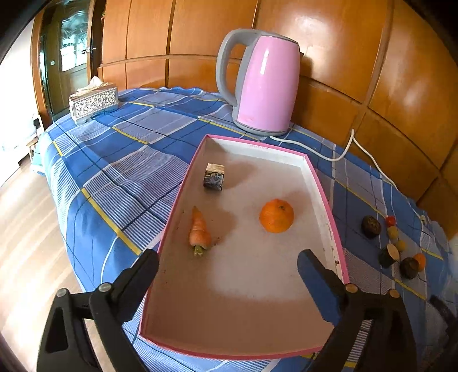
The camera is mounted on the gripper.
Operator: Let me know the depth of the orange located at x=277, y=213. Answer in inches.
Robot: The depth of the orange located at x=277, y=213 is 7.1 inches.
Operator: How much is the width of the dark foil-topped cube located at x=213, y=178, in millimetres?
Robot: Measured across, the dark foil-topped cube located at x=213, y=178 comes to 24 millimetres.
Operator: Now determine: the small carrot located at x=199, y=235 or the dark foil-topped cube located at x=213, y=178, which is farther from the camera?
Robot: Checking the small carrot located at x=199, y=235 against the dark foil-topped cube located at x=213, y=178, the farther from the camera turns out to be the dark foil-topped cube.
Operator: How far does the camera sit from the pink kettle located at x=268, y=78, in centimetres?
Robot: The pink kettle located at x=268, y=78 sits 28.6 centimetres from the camera.
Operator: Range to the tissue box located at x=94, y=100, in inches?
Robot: Measured from the camera, the tissue box located at x=94, y=100 is 14.2 inches away.
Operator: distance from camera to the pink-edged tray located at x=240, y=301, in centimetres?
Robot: The estimated depth of the pink-edged tray located at x=240, y=301 from the camera is 14.3 centimetres.
